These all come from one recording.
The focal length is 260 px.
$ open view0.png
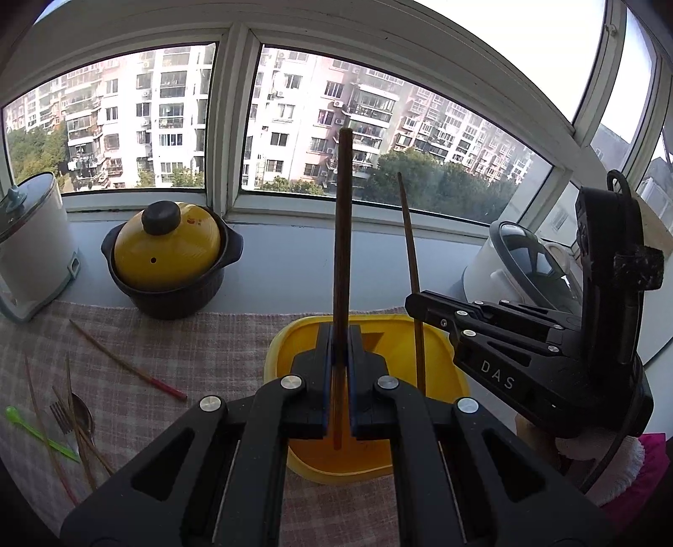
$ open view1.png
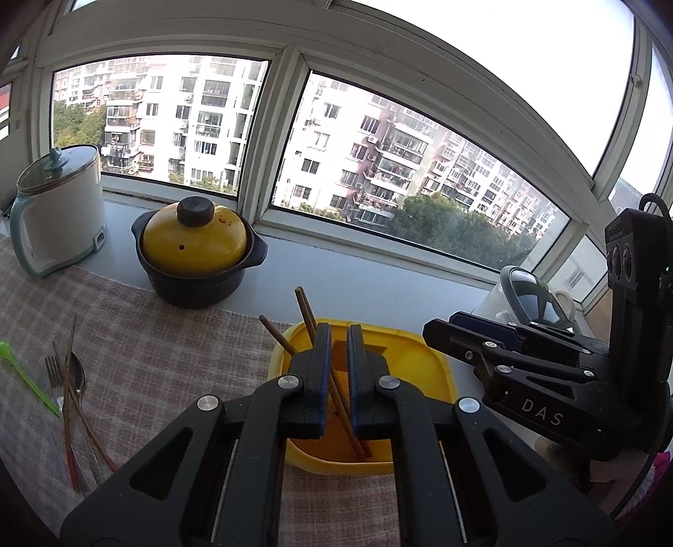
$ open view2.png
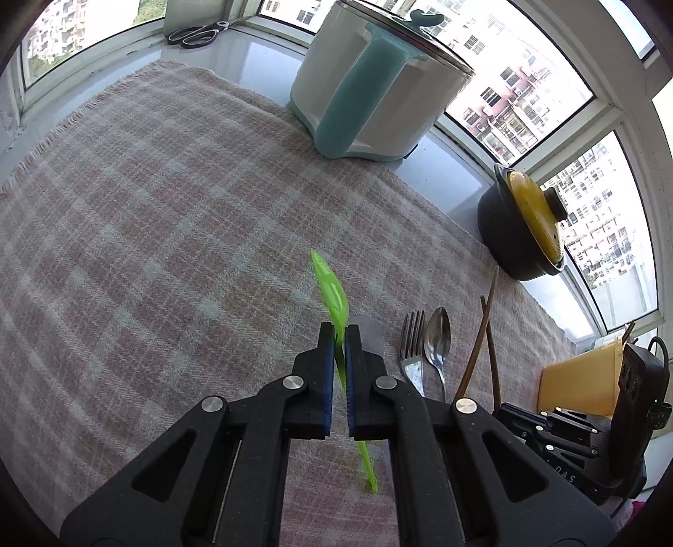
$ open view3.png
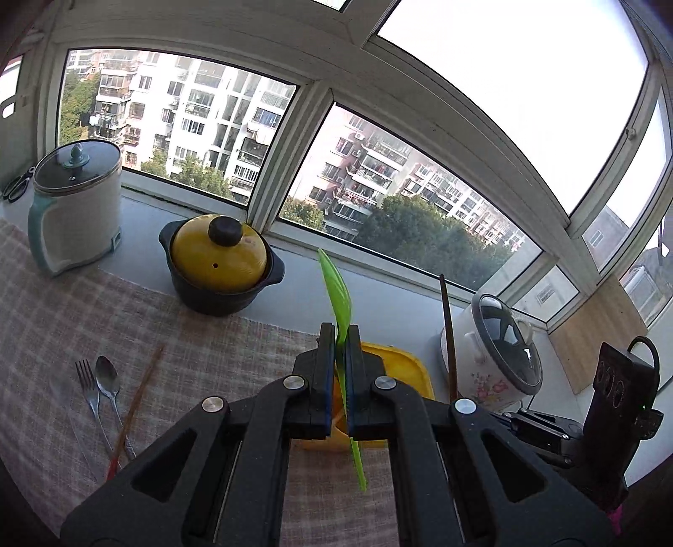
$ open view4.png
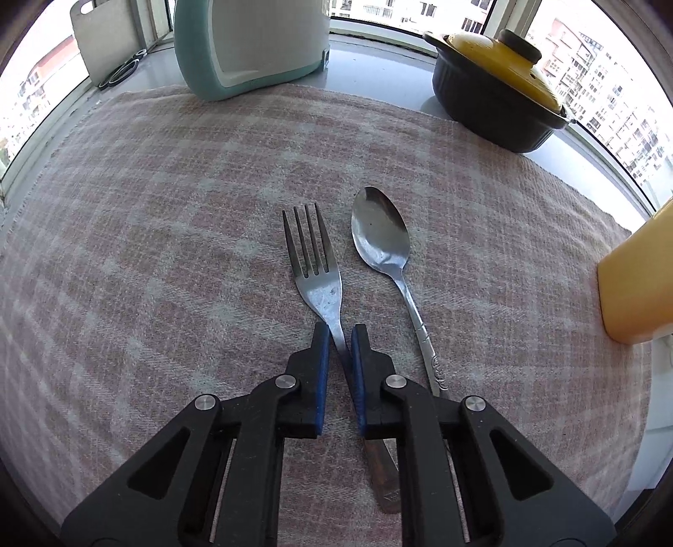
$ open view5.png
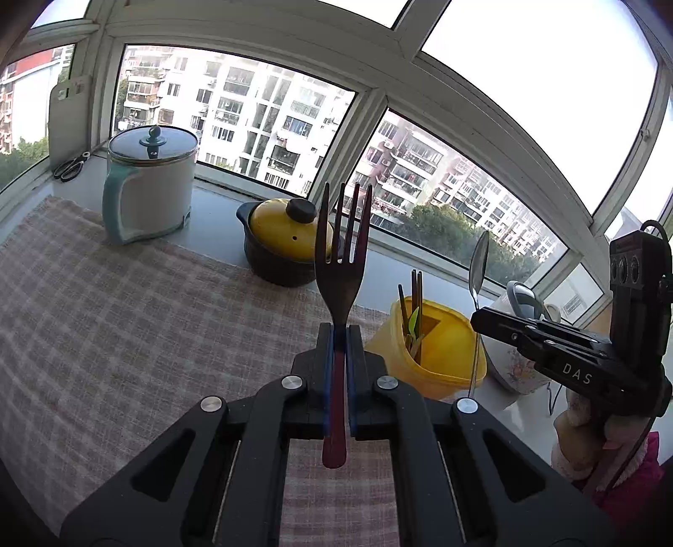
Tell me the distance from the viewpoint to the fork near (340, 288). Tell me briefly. Maybe 13.0 cm.
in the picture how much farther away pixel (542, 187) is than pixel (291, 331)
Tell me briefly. Roughly 11.1 cm.
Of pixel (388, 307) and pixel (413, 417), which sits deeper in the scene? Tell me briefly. Looks like pixel (388, 307).
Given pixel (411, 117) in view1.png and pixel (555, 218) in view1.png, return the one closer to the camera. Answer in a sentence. Pixel (411, 117) in view1.png sits closer.
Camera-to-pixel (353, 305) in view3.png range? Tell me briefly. Roughly 52.9 cm.
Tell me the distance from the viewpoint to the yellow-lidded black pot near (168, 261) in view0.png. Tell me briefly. 23.3 cm or so.
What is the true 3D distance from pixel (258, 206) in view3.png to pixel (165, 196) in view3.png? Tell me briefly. roughly 21.5 cm
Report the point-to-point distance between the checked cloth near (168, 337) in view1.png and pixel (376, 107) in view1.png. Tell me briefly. Close to 47.9 cm.
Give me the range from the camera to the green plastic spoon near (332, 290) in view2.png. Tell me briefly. 12.9 cm or so.
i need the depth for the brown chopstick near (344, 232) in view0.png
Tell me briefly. 9.7 cm from the camera.
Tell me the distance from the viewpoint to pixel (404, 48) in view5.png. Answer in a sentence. I'd estimate 33.6 cm.
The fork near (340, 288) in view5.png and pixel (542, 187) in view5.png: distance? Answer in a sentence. I'd say 65.8 cm.
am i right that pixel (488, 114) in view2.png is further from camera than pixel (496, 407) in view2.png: yes
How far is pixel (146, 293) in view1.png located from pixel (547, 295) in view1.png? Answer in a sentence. It comes to 66.0 cm.
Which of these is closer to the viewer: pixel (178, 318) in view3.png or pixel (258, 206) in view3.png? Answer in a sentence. Pixel (178, 318) in view3.png is nearer.
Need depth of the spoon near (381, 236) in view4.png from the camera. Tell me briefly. Estimated at 14.4 cm.
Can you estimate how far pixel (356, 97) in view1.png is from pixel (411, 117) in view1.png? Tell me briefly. Roughly 10.7 cm.
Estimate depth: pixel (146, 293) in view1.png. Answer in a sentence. The camera is 28.6 cm from pixel (146, 293) in view1.png.
